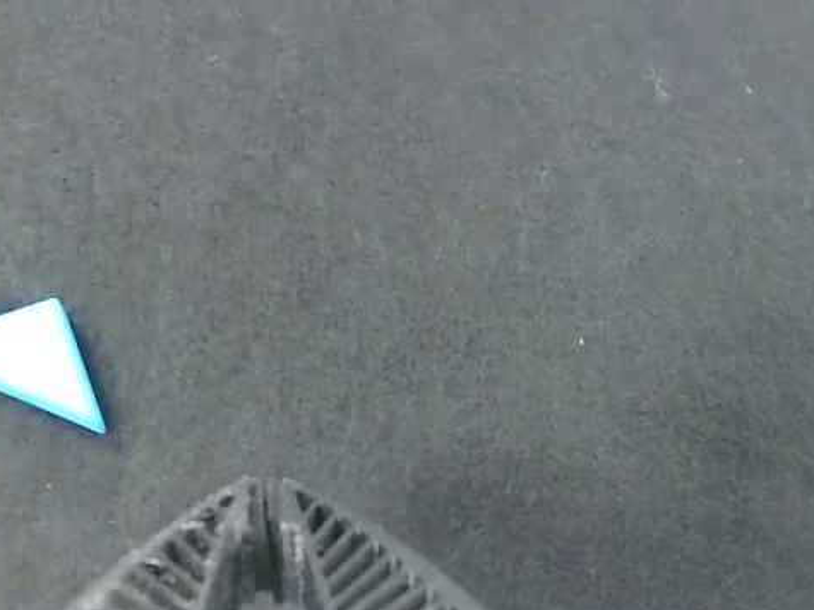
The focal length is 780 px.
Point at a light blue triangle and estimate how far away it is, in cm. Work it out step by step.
Position in the image: (19, 352)
Opposite edges: (7, 394), (47, 300)
Apparent span = √((47 - 7)² + (394 - 300)²) = 102 px
True span ≈ 2.4 cm
Distance = focal length · true span / apparent span = 780 · 2.4 / 102 = 18.4 cm
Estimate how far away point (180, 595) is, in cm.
10.6
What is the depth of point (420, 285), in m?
0.20
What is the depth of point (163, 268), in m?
0.20
